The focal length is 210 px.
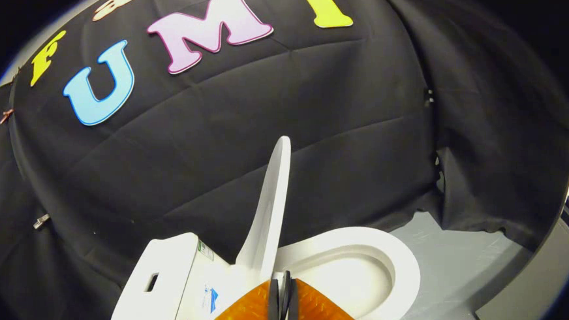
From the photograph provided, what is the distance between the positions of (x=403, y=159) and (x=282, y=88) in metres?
0.61

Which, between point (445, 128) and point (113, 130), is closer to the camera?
point (113, 130)

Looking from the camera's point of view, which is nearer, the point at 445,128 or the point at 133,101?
the point at 133,101

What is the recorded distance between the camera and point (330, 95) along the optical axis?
27.79 inches

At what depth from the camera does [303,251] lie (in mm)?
520

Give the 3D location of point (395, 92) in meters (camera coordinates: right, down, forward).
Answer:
(0.440, -0.332, 0.744)

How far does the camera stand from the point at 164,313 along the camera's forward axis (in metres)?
0.25

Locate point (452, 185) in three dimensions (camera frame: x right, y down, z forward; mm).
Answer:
(823, 95, 808)

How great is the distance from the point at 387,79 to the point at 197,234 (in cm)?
101.4

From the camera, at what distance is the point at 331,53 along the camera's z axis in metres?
0.66

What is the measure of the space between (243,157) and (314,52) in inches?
18.97

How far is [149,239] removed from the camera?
685 mm

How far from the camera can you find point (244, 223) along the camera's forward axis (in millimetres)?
760

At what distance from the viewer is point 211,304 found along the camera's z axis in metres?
0.37

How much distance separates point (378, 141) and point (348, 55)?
39.6cm

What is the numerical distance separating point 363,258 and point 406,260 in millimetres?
144

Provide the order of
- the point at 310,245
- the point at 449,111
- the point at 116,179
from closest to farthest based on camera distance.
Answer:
the point at 310,245, the point at 116,179, the point at 449,111

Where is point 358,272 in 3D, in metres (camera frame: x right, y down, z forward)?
(0.203, 0.335, 0.473)

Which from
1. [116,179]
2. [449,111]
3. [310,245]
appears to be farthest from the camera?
[449,111]

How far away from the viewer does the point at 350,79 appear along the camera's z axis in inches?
27.55

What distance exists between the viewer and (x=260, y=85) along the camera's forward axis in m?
0.65

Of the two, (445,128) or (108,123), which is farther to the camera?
(445,128)

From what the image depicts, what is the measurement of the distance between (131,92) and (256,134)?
47.6 cm
